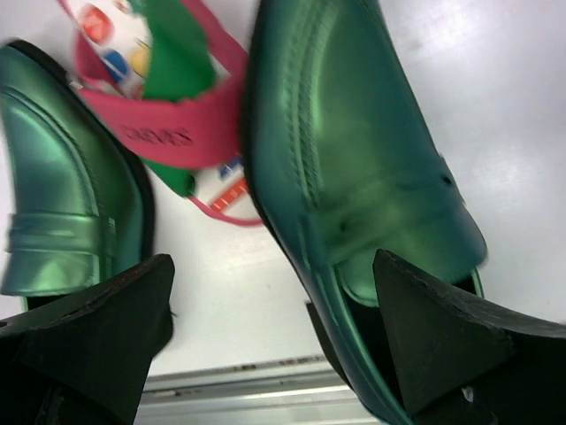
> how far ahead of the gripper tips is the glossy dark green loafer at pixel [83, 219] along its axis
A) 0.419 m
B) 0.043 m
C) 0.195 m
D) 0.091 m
D)
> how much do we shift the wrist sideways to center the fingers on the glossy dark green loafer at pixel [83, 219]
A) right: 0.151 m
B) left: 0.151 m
B)
